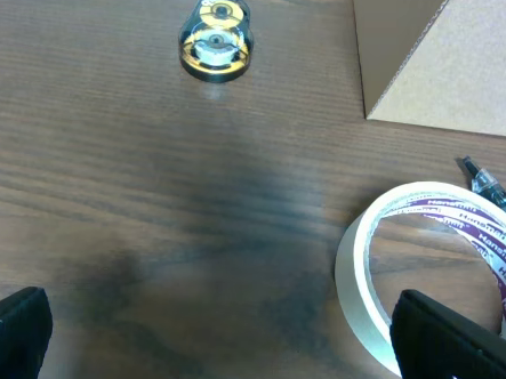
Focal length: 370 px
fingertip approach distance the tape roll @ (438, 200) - 0.088m
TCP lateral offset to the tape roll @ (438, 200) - Right by 0.109m
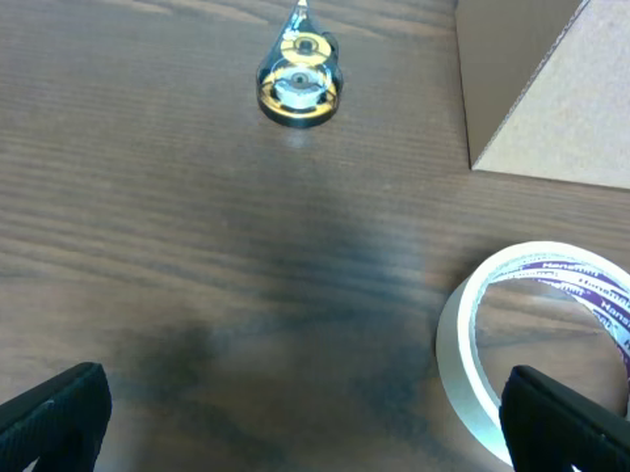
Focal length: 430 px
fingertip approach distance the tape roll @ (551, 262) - 0.088m
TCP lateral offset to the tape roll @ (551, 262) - Right by 0.108m
